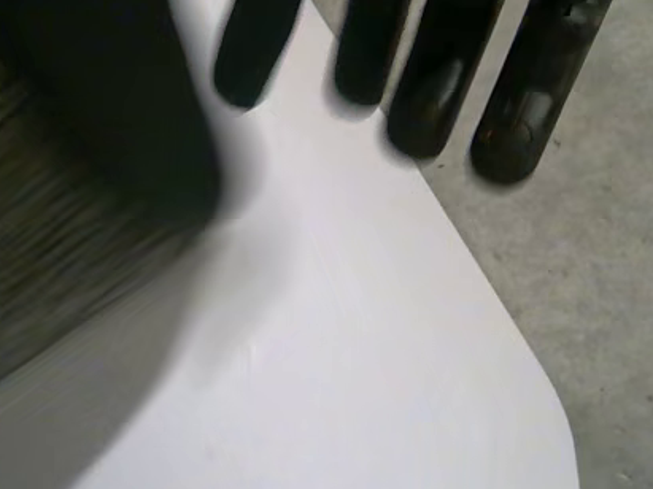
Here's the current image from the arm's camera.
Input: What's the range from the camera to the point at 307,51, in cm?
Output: 43.6
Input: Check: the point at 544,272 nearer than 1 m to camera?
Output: yep
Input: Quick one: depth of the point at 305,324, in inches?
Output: 9.7
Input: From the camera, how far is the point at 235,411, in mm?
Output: 190
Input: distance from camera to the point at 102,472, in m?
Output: 0.144
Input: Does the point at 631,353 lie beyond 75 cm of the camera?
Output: nope
